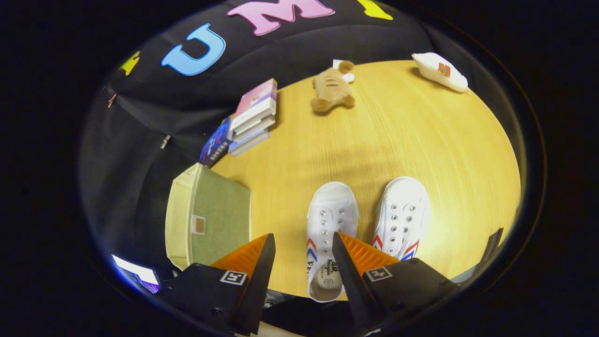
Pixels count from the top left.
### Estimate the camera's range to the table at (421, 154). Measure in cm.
The table at (421, 154) sits about 22.9 centimetres away.

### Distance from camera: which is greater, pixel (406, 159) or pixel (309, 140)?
Looks like pixel (309, 140).

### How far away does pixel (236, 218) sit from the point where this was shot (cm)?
That's 32.7 centimetres.

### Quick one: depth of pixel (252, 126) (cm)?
42.6 centimetres, roughly.

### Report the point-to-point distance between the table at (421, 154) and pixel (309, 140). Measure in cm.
Just about 27.0 centimetres.

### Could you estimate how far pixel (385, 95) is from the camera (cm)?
I'd say 31.9 centimetres.

